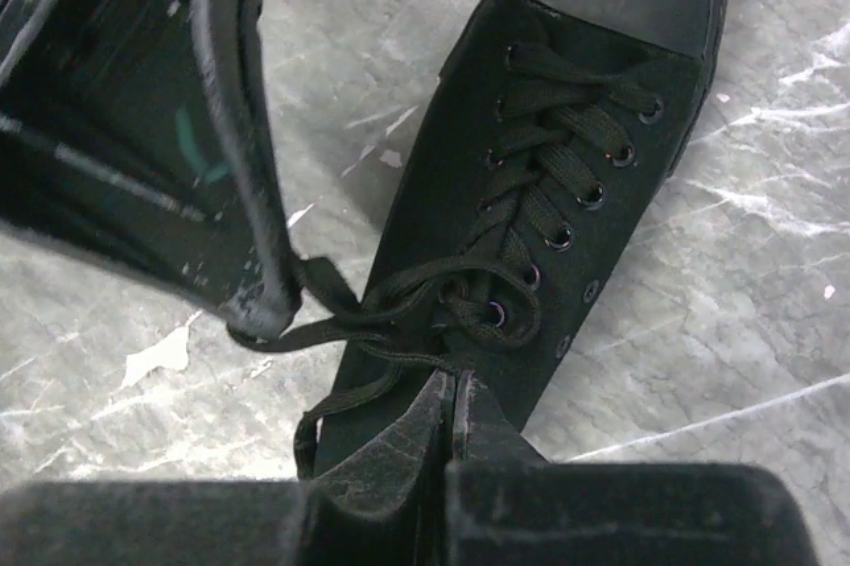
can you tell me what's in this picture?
a robot gripper's dark jaws are over a black lace-up shoe on a grey, marbled-looking surface, with another dark piece of the gripper or a tool by the end of a lace.
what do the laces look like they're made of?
they look like woven fabric.
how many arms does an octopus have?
an octopus has eight arms.
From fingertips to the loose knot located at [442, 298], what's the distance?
31 millimeters
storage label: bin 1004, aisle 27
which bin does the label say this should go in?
bin 1004
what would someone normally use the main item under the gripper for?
it's worn on the foot to protect it while walking.
